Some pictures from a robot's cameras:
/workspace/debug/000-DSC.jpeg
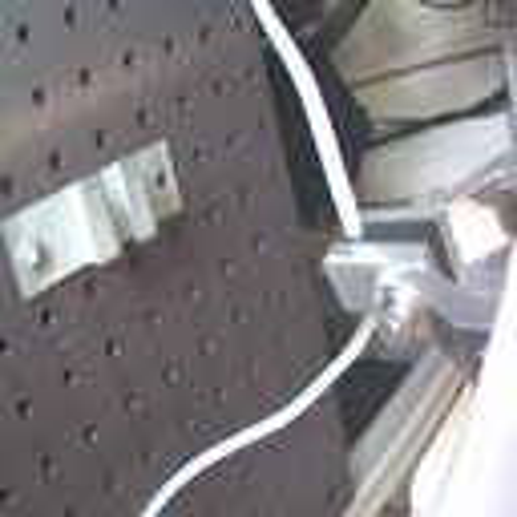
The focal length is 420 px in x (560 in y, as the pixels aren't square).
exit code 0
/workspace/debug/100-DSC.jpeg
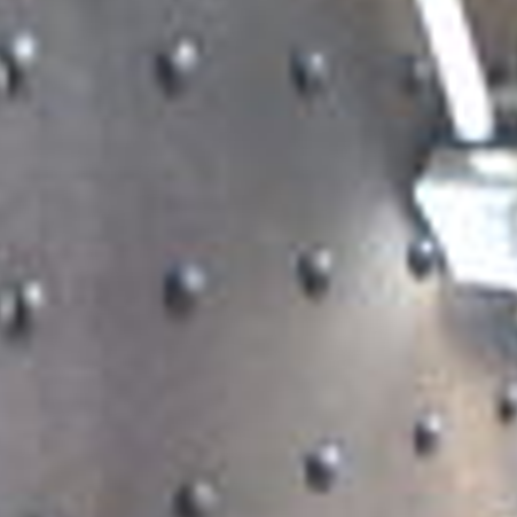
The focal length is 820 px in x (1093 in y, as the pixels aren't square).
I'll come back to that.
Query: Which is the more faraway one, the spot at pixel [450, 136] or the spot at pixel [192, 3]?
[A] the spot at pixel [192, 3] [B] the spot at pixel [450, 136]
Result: B
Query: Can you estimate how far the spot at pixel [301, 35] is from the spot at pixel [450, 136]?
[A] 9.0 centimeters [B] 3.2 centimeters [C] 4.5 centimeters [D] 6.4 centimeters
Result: B
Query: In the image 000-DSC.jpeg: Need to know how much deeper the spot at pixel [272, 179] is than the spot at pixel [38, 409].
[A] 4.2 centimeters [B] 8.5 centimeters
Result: B
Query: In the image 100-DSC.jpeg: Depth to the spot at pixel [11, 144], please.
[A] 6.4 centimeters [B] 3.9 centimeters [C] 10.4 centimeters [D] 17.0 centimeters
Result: C
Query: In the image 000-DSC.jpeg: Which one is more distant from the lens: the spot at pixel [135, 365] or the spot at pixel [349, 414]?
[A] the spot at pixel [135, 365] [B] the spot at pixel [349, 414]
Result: B
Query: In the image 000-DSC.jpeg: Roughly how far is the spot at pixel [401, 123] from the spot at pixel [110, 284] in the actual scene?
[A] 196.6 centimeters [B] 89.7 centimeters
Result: B
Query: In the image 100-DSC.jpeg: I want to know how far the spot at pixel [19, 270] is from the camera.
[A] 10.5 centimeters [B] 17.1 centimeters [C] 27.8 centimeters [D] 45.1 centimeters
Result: A
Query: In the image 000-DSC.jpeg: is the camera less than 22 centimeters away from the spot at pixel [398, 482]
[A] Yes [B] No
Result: B
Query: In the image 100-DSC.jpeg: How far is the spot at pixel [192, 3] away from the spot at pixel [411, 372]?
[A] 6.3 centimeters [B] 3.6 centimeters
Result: A
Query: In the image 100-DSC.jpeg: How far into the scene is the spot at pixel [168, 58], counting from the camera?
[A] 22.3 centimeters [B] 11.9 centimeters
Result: B
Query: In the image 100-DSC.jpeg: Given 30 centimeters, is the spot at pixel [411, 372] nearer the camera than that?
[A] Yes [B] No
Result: A
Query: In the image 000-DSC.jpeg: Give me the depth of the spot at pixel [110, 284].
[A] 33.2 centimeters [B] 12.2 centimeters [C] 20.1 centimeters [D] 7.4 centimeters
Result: C
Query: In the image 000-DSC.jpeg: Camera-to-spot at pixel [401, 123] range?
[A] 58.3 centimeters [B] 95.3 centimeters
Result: B
